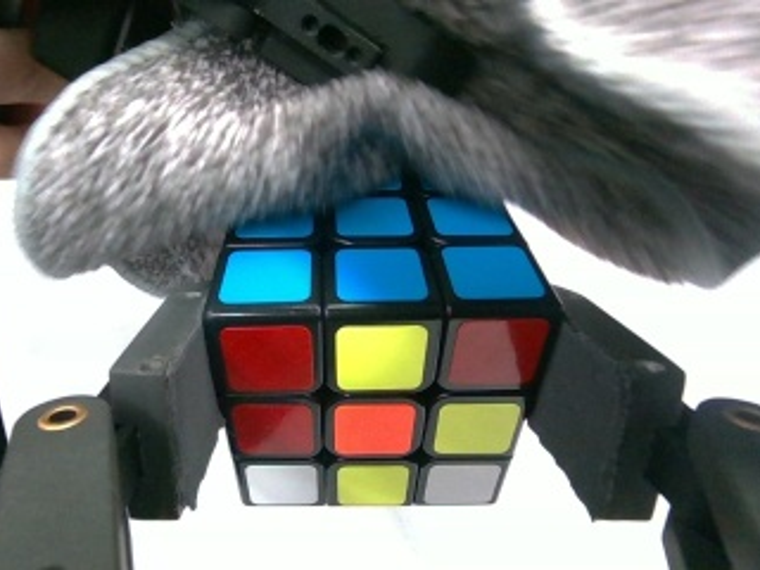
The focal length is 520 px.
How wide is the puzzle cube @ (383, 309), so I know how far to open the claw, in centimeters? 5.2 cm
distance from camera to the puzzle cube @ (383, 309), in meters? I'd estimate 0.076 m.
